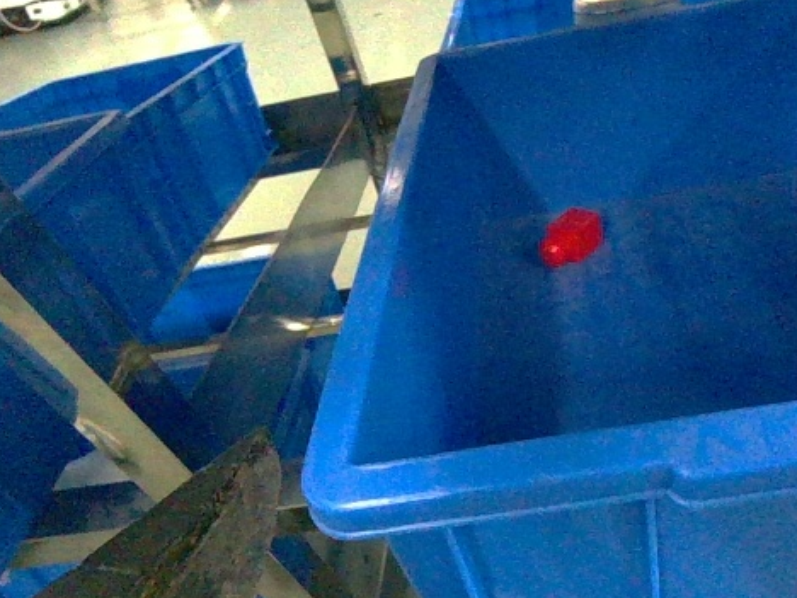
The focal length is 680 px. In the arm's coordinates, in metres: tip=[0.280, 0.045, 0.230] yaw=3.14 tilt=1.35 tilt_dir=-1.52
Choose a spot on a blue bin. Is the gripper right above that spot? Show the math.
Blue bin: at (625, 460)
Spot straight below the gripper: below the picture
Gap right in the picture ~ 0.009 m
Gap up in the picture ~ 0.056 m
Picture right, in the arm's axes = (cos(yaw), sin(yaw)) = (cos(3.14), sin(3.14)) = (-1.000, 0.002)
Picture up, in the arm's axes = (-sin(yaw), cos(yaw)) = (-0.002, -1.000)
Move = gap right * picture right + gap up * picture up = 0.009 * (-1.000, 0.002) + 0.056 * (-0.002, -1.000) = (-0.009, -0.056) m
Goal = tip + move = (0.280, 0.045) + (-0.009, -0.056) = (0.271, -0.011) m
Length of the move = sqrt((-0.009)**2 + (-0.056)**2) = 0.057 m
Lined up (within 0.02 m)? 0.057 >= 0.02, so no
